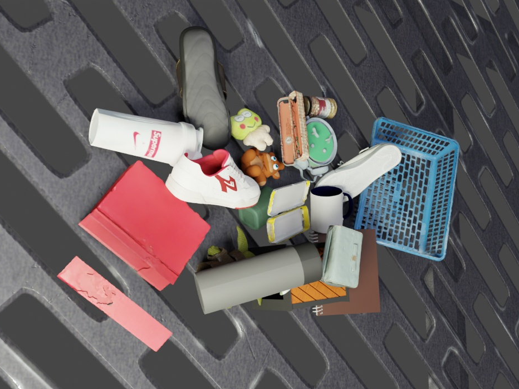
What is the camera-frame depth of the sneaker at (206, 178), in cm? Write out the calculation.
Edge pixels: (165, 181), (260, 194)
True span across the line of sight ≈ 19.8 cm
Span in the image = √((260 - 165)² + (194 - 181)²) = 96 px
Focal length ≈ 510 px
Depth = focal length · true span / span in the image = 510 · 19.8 / 96 = 105.2 cm
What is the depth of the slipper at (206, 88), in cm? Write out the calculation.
Edge pixels: (193, 26), (211, 150)
True span across the line of sight ≈ 27.6 cm
Span in the image = √((211 - 193)² + (150 - 26)²) = 125 px
Depth = focal length · true span / span in the image = 510 · 27.6 / 125 = 112.6 cm
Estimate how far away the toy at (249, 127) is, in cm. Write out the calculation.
Edge pixels: (233, 115), (265, 150)
True span across the line of sight ≈ 11.0 cm
Span in the image = √((265 - 233)² + (150 - 115)²) = 47 px
Depth = focal length · true span / span in the image = 510 · 11.0 / 47 = 119.4 cm
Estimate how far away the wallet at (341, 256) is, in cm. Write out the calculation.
Edge pixels: (342, 225), (337, 286)
True span across the line of sight ≈ 13.3 cm
Span in the image = √((342 - 337)² + (286 - 225)²) = 61 px
Depth = focal length · true span / span in the image = 510 · 13.3 / 61 = 111.2 cm
